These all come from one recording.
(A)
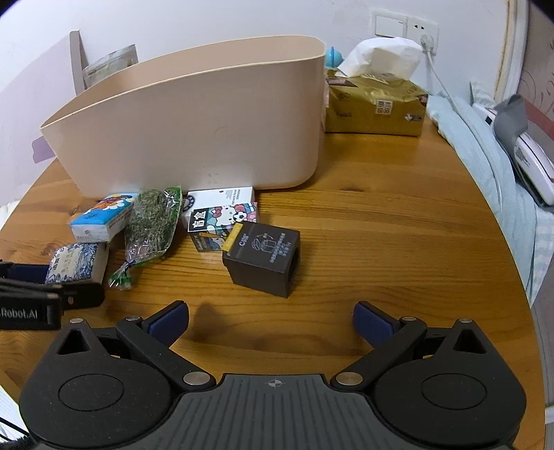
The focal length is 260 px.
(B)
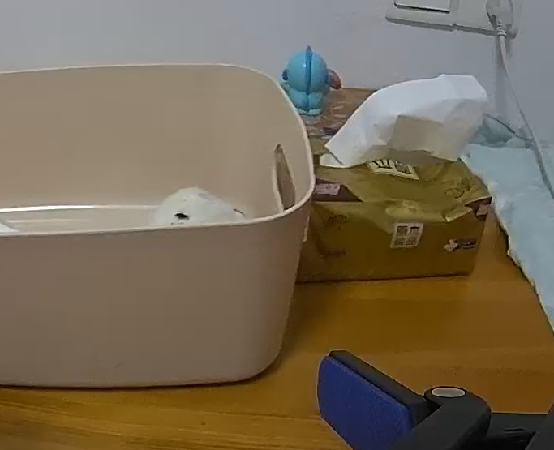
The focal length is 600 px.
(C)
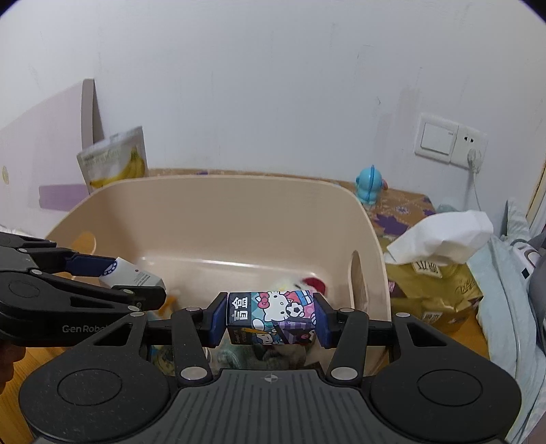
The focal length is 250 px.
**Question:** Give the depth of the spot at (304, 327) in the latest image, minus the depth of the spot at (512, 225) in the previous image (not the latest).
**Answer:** -345 mm.

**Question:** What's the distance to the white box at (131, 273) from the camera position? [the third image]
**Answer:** 188 mm.

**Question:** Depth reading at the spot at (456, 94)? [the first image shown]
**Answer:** 472 mm.

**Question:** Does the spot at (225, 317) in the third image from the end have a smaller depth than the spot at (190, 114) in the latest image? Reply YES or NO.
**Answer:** YES.

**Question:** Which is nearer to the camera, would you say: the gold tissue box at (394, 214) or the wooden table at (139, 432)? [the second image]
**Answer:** The wooden table.

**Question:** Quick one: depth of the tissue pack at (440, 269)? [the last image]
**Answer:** 213 mm.

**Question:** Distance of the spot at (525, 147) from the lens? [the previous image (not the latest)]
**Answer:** 589 mm.

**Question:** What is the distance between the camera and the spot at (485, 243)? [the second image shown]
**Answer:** 460 mm.

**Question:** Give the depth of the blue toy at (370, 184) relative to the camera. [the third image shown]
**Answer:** 406 mm.

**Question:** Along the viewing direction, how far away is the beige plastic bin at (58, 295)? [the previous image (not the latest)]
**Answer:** 257 mm.

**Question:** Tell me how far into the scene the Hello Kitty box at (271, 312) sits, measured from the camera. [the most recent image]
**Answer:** 122 mm.

